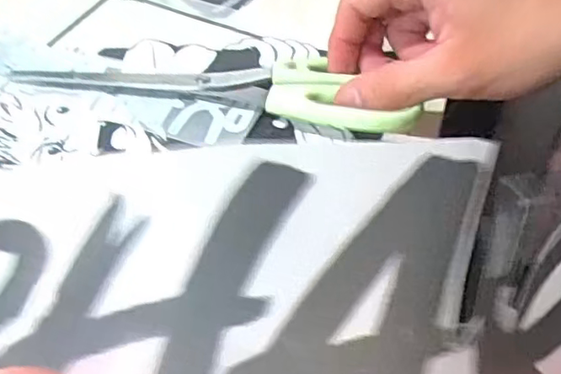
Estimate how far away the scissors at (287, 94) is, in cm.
30.6
